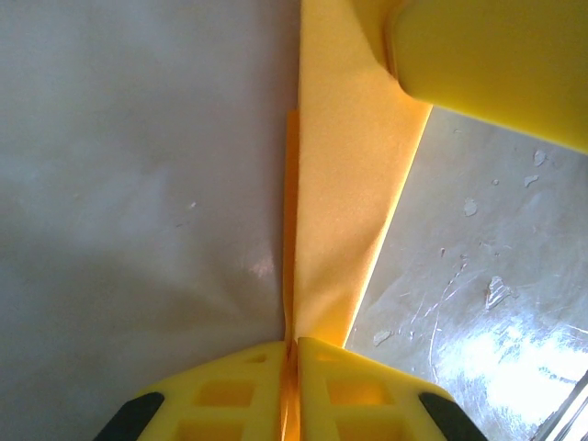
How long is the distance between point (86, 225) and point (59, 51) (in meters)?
0.03

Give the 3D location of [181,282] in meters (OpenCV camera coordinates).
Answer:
(-0.022, 0.012, 0.076)

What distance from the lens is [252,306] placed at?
3.39 inches

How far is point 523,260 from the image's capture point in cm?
15.1

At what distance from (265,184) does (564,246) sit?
0.16 m

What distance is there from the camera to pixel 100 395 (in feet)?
0.23

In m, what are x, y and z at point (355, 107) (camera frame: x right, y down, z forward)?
(0.016, -0.027, 0.084)

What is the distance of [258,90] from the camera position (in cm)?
7.8

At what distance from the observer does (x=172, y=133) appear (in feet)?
0.23

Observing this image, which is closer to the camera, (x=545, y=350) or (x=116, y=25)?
(x=116, y=25)

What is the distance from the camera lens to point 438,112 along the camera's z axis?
0.359ft

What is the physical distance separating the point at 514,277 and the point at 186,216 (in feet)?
0.46

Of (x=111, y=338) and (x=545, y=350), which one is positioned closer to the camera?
(x=111, y=338)

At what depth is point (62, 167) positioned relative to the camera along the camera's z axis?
6.2cm

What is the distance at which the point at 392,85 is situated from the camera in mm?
86

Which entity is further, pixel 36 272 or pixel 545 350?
pixel 545 350

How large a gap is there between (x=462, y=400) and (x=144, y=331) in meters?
0.13
